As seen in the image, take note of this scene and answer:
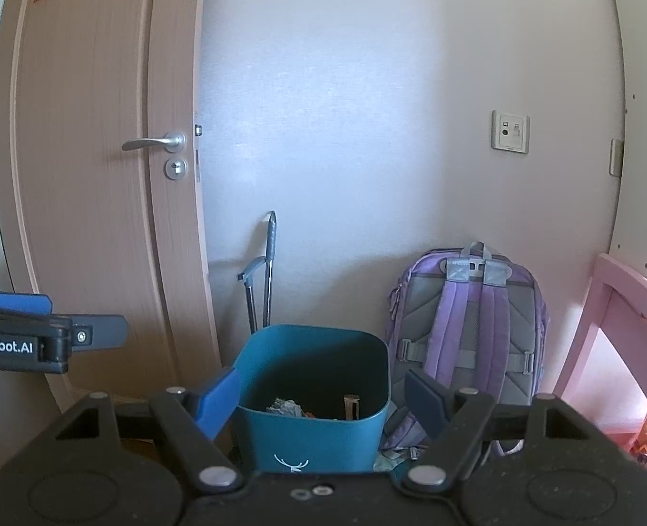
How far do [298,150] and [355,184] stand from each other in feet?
0.51

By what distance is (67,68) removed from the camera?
2.192ft

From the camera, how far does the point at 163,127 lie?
72.7 cm

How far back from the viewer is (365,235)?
814 millimetres

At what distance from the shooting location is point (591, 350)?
2.127ft

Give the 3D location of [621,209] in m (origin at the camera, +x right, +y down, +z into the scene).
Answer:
(0.672, -0.138, 0.587)

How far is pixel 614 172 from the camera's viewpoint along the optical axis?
1.930 ft

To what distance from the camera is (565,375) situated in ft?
2.33

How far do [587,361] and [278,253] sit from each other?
884mm

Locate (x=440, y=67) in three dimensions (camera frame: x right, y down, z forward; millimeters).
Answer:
(248, -423, 647)

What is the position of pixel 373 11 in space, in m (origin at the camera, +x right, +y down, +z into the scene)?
(0.110, -0.563, 0.639)

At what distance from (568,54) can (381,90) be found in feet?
1.49

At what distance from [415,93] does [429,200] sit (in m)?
0.24

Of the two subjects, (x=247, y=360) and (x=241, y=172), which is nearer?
(x=247, y=360)

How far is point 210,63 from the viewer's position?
2.517 feet

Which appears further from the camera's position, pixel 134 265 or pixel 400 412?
pixel 134 265

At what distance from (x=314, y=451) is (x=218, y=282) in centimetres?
65.5

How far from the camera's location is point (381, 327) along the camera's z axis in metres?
0.88

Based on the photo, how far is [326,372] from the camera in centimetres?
62.8

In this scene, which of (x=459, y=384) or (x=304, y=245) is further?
(x=304, y=245)

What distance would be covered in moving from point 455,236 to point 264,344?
474mm

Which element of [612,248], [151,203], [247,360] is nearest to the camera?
[247,360]

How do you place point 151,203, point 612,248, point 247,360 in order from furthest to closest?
point 151,203, point 612,248, point 247,360
